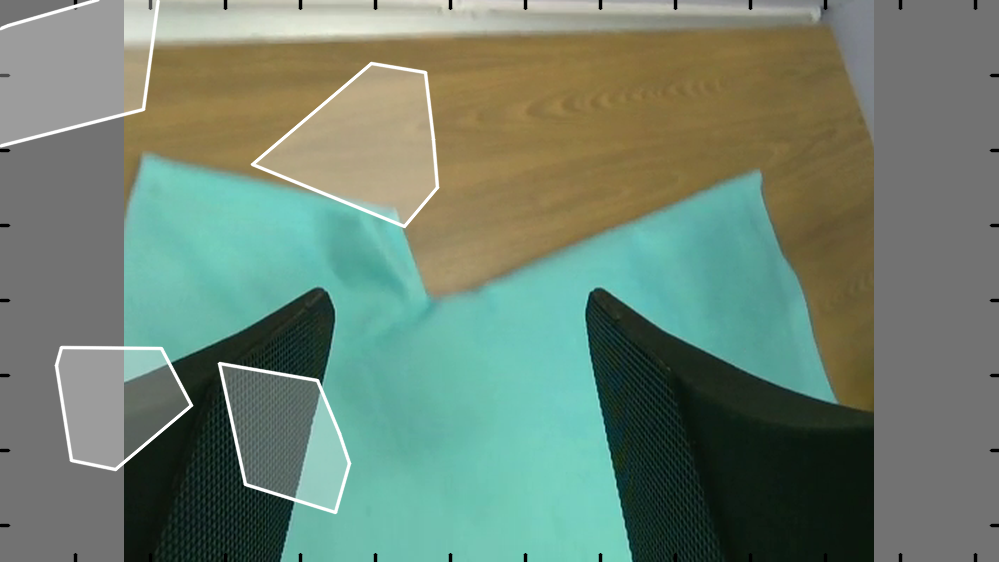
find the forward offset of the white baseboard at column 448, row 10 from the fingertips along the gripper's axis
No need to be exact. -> 294 mm in the pointing direction.
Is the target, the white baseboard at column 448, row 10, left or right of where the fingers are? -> The answer is left.
